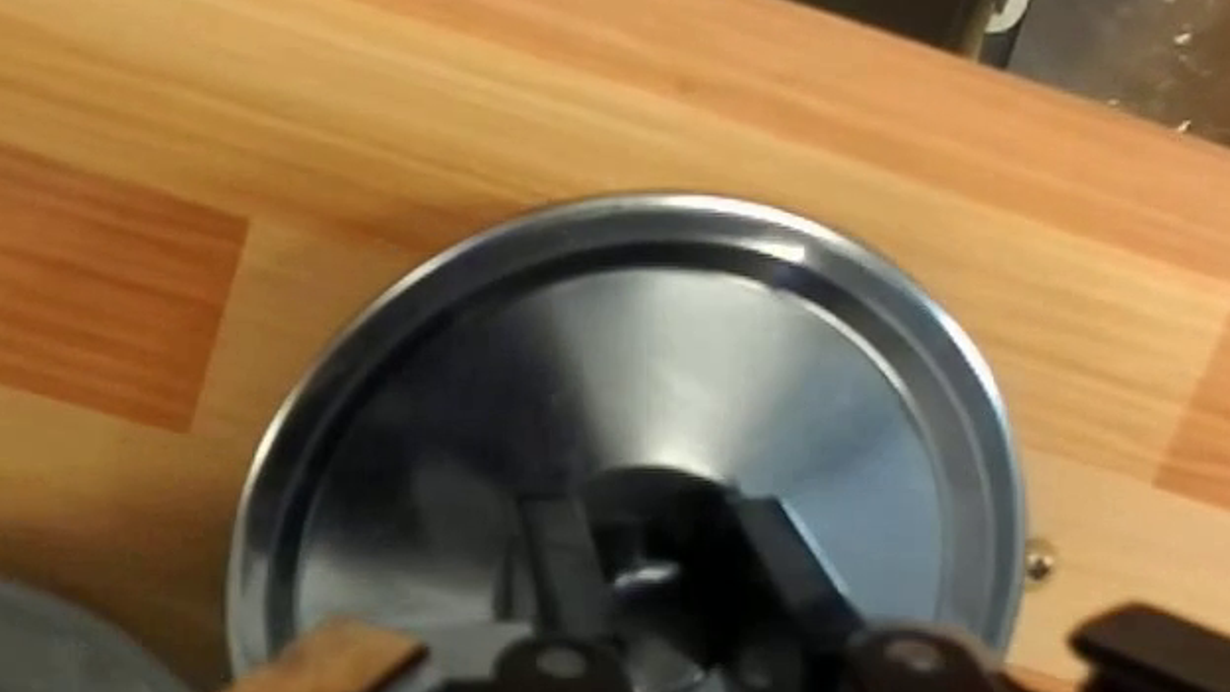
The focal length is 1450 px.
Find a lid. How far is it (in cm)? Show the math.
Position in the image: (657, 349)
Endpoints: (265, 439), (1004, 416)
Apparent size = √((1004 - 265)² + (439 - 416)²) = 739 px
Actual size ≈ 9.0 cm
Distance = focal length × actual size / apparent size = 1450 × 9.0 / 739 = 17.7 cm
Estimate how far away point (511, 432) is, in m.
0.172
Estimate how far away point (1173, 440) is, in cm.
20.5
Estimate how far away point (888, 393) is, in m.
0.175
